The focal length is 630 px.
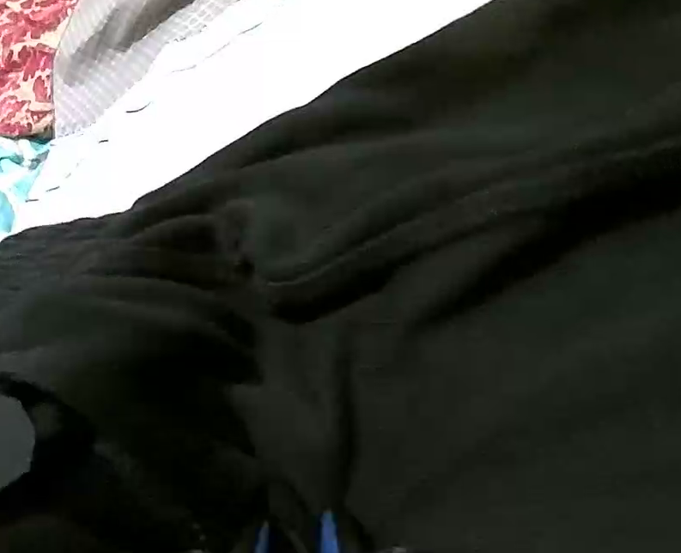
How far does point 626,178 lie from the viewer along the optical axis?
130 mm

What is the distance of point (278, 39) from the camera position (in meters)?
0.378

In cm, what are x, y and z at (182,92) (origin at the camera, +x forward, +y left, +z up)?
(45.8, 11.5, 14.1)

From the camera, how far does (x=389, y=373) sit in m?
0.152

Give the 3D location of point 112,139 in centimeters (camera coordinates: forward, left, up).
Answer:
(54.7, 20.2, 12.9)

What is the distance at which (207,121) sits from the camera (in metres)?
0.370

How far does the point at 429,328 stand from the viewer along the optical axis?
15.1cm

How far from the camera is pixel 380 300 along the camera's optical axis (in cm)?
16.2

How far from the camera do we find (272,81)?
33.6cm

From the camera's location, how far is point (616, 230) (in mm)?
132

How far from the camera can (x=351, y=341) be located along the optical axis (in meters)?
0.162

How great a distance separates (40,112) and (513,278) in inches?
29.85

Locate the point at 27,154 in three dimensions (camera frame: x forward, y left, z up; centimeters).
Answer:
(73.9, 39.3, 16.7)

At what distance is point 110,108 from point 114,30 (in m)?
0.129
